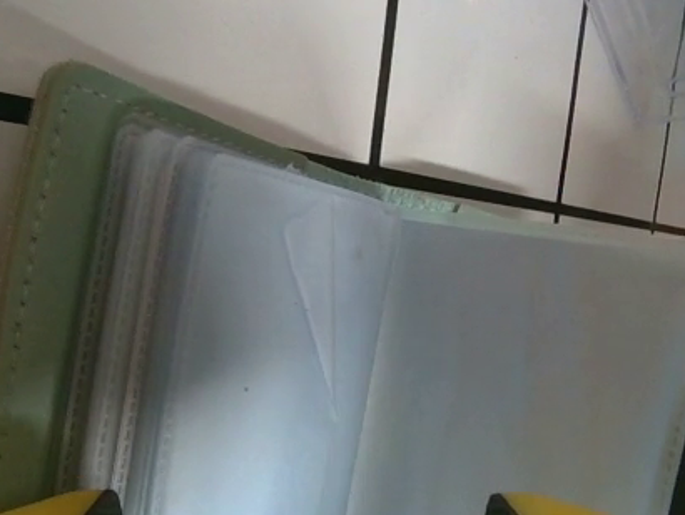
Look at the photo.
Prompt: Okay, how far behind point (27,462) does point (483,164) sit?
Response: Around 9.2 centimeters.

Prompt: how much further is point (468,308) than point (126,243) from the cam
Response: Around 4.3 centimeters.

Prompt: Tell me the distance from the camera to point (583,104).
Response: Around 23.3 centimeters.

Prompt: Camera distance of point (122,320)?
Response: Around 10.5 centimeters.

